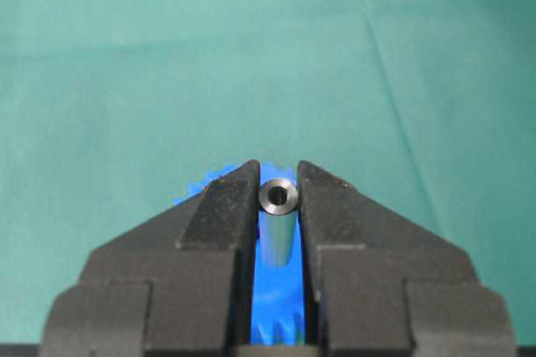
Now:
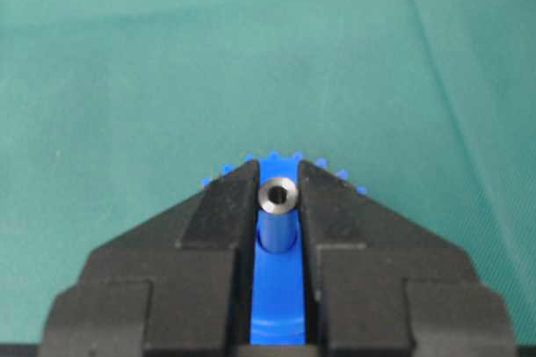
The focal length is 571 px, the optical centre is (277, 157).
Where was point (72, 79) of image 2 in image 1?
[75, 101]
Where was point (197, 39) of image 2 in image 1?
[185, 67]
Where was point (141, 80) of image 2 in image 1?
[136, 103]
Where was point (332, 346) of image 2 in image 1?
on the gripper
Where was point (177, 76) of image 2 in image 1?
[167, 99]
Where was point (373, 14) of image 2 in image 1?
[339, 47]
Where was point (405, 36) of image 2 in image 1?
[366, 67]
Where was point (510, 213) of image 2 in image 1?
[452, 217]
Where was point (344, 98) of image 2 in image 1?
[312, 119]
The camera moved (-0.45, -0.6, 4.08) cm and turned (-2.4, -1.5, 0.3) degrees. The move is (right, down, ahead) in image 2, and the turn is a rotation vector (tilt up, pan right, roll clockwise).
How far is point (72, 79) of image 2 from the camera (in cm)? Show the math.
Same point in image 1: (75, 101)
Lens distortion: small
With the camera's turn undone = (75, 101) rotated by (2.4, 1.5, -0.3) degrees = (90, 78)
Parallax in x = 90 − 72 = 18 px
Pixels from centre = 90 − 277 = -187 px
Depth = (focal length × move right − pixels from centre × move ahead) ÷ parallax = (571 × (-0.45) − (-187) × 4.08) ÷ 18 = (-256.95 − (-762.96)) ÷ 18 = 506.01 ÷ 18 = 28.1 cm
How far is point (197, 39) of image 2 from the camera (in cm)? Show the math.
Same point in image 1: (185, 67)
Lens distortion: small
With the camera's turn undone = (185, 67) rotated by (2.4, 1.5, -0.3) degrees = (199, 43)
Parallax in y = 43 − 39 = 4 px, too small to triangulate
Depth by eye ≈ 29.1 cm
